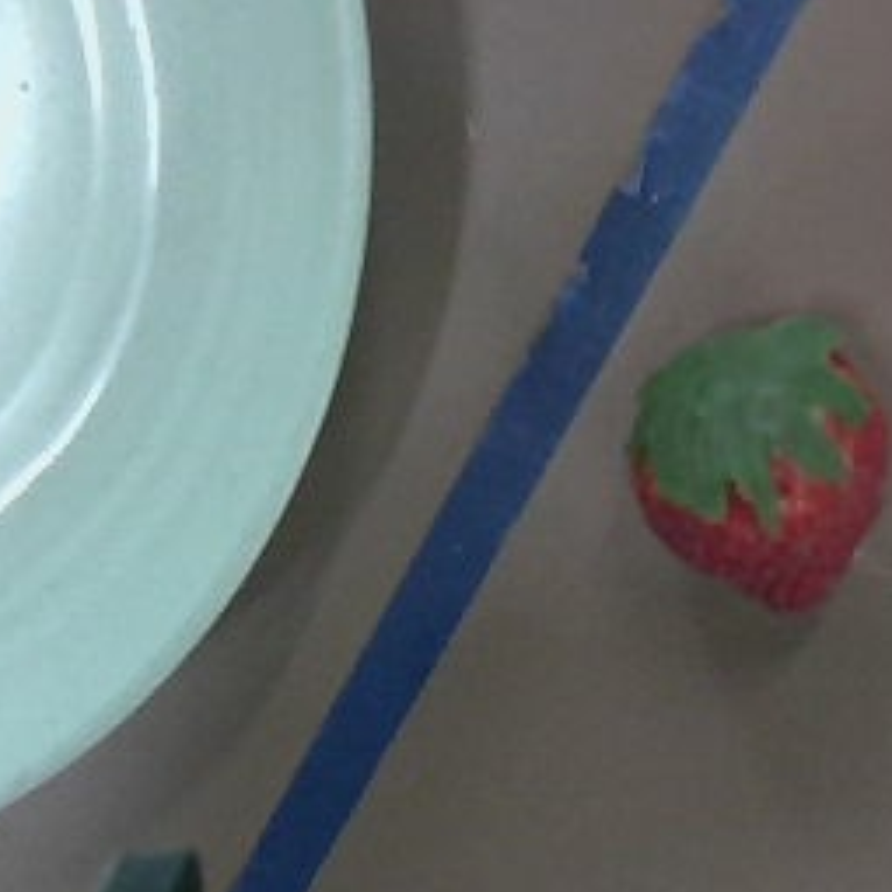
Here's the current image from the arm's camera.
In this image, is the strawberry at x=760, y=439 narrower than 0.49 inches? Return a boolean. False
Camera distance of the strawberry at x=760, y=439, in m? Roughly 0.186 metres.
